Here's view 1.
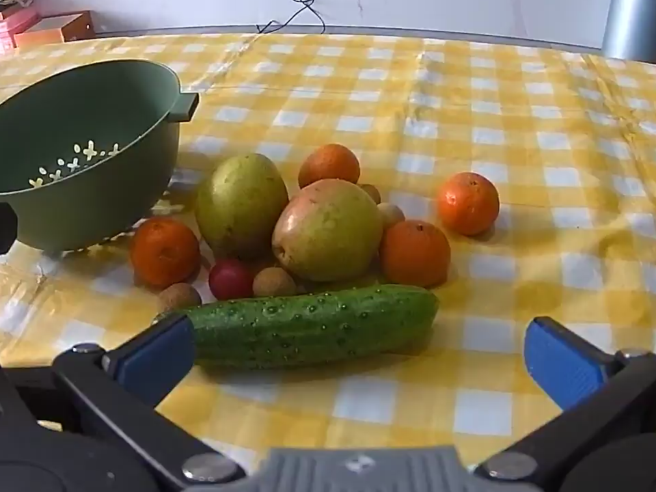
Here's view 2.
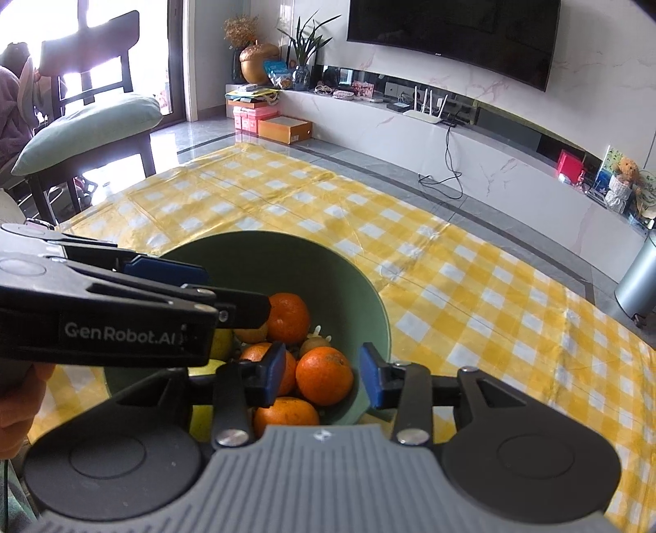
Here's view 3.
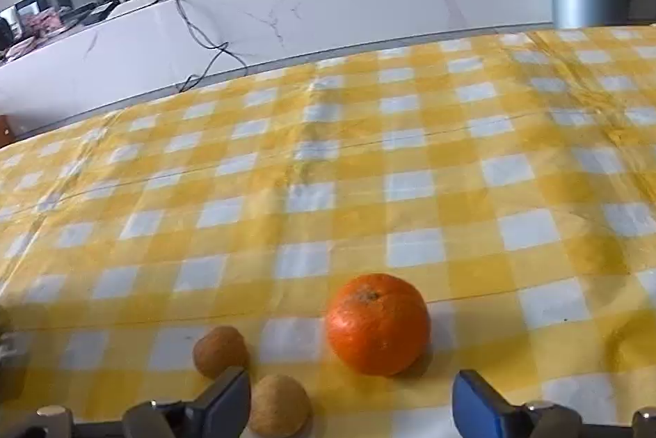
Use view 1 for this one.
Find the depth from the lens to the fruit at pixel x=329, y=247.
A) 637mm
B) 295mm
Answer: B)
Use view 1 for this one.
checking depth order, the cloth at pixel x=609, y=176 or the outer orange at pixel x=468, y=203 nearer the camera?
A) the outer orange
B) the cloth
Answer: A)
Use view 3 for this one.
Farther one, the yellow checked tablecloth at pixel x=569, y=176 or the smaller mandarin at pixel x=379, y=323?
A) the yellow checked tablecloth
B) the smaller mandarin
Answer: A)
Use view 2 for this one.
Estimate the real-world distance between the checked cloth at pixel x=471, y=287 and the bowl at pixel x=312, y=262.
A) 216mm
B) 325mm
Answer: A)
